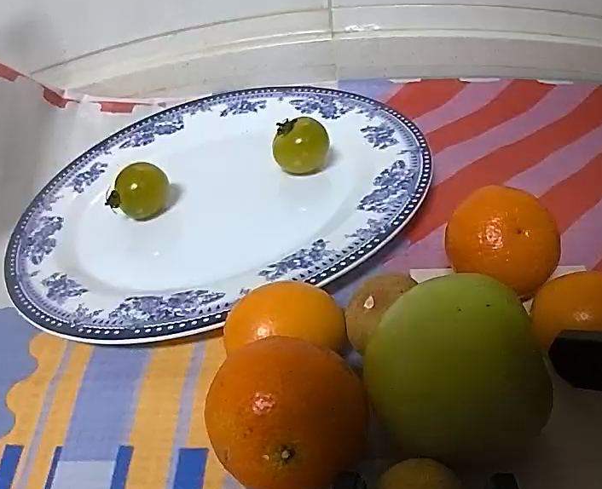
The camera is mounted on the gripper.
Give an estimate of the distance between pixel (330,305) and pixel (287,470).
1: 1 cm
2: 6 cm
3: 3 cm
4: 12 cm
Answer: 2
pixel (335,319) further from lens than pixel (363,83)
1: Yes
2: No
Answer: 2
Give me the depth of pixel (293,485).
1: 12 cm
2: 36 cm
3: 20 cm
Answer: 1
